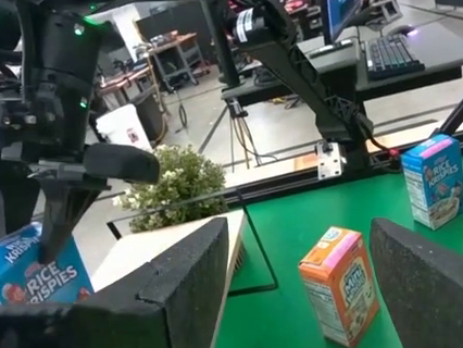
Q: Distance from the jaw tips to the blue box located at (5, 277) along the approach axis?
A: 11.7 centimetres
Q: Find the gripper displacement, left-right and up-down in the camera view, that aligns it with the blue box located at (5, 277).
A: left by 20.4 centimetres and down by 10.7 centimetres
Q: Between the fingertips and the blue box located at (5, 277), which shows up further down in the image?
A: the blue box located at (5, 277)
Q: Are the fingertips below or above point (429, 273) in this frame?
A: above
